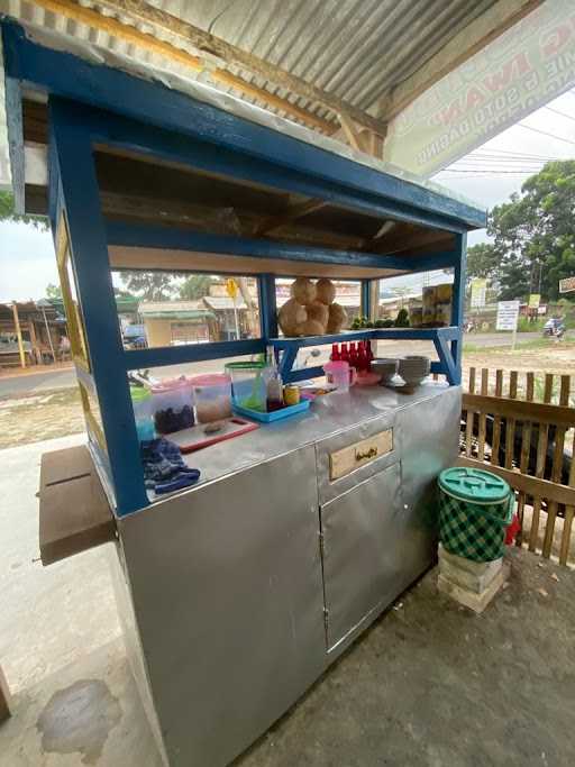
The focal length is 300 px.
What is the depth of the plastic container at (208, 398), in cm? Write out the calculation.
Edge pixels: (211, 373), (211, 423)
Physical size: about 23.5 cm
Size in pixels = 423 - 373 = 50 px
Distance = focal length * physical size / size in pixels = 300 * 23.5 / 50 = 141.0 cm
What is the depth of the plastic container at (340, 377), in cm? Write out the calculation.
Edge pixels: (338, 359), (338, 391)
Physical size: about 20.4 cm
Size in pixels = 391 - 359 = 32 px
Distance = focal length * physical size / size in pixels = 300 * 20.4 / 32 = 191.2 cm
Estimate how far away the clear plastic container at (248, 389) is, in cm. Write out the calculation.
Edge pixels: (245, 360), (245, 409)
Physical size: about 23.6 cm
Size in pixels = 409 - 360 = 49 px
Distance = focal length * physical size / size in pixels = 300 * 23.6 / 49 = 144.5 cm
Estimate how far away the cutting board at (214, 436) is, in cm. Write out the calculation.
Edge pixels: (179, 449), (256, 423)
Physical size: about 33.6 cm
Size in pixels = sqrt((256 - 179)^2 + (449 - 423)^2) = 81 px
Distance = focal length * physical size / size in pixels = 300 * 33.6 / 81 = 124.4 cm
